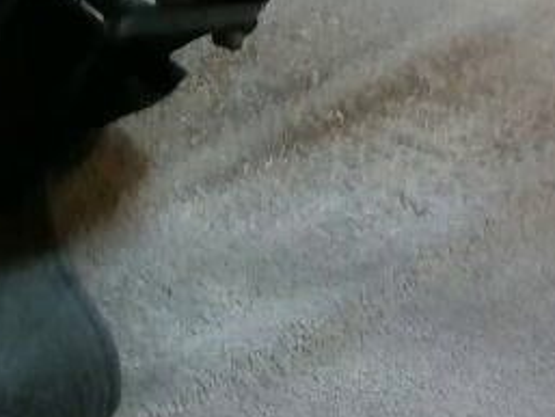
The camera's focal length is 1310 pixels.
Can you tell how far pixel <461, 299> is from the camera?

In this image, the depth of pixel <461, 299> is roughly 17.1 inches.

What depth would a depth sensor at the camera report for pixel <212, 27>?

The camera is separated from pixel <212, 27> by 13.1 inches.

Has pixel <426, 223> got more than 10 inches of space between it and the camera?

yep

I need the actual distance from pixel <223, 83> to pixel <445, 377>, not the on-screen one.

The estimated distance from pixel <445, 377> to pixel <223, 83> is 5.3 inches.

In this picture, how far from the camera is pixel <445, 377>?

By my estimate, pixel <445, 377> is 16.2 inches from the camera.

